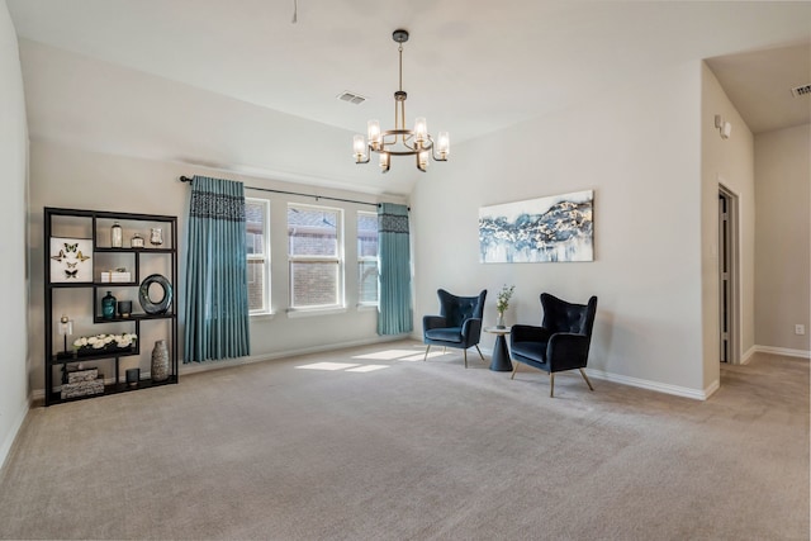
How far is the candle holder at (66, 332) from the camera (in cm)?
391.4
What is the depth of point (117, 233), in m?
4.141
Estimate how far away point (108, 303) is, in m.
4.168
